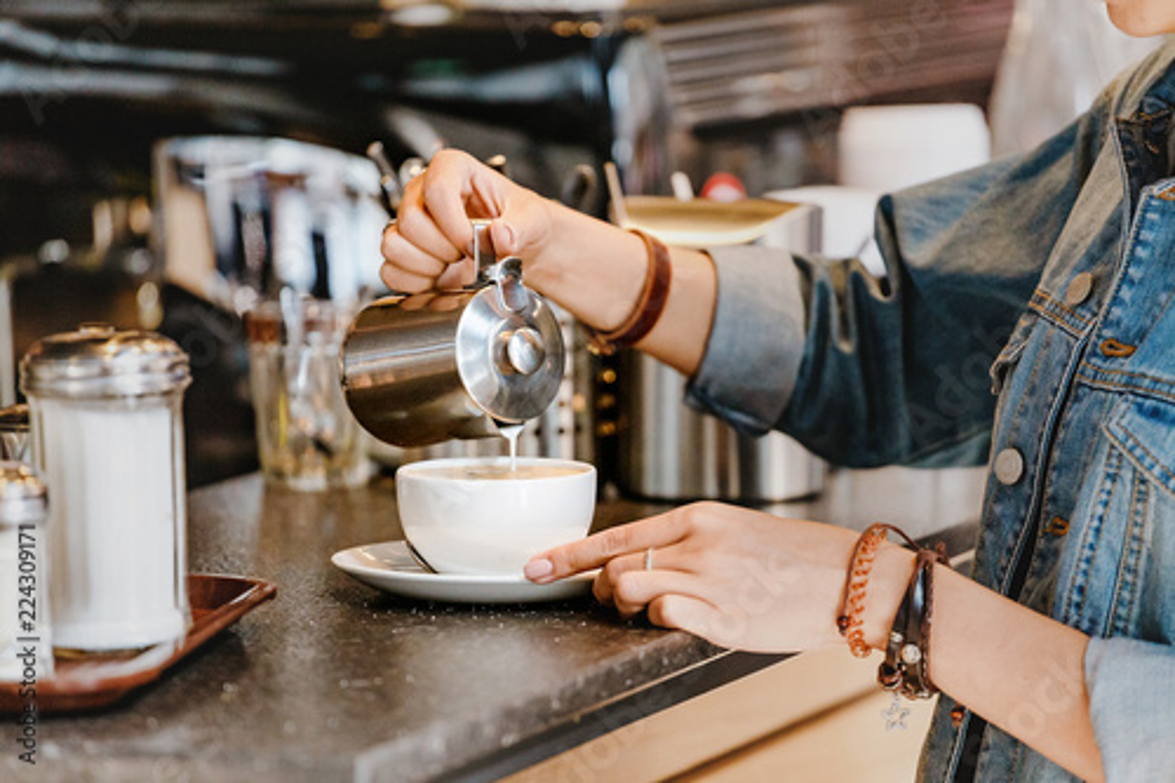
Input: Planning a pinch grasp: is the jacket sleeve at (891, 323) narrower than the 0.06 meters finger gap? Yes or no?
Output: no
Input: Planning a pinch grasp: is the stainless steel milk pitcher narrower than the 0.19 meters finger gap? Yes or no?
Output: yes
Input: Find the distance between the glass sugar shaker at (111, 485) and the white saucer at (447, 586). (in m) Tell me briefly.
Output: Looks like 0.195 meters.
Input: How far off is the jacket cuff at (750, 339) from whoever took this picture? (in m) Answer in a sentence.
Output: The camera is 1.343 meters from the jacket cuff at (750, 339).
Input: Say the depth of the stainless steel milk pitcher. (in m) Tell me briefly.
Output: 1.091 meters or so.
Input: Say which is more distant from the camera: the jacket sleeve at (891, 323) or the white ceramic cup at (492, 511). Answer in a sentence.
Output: The farther one is the jacket sleeve.
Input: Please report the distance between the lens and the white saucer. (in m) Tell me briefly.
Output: 1.071 meters from the camera.
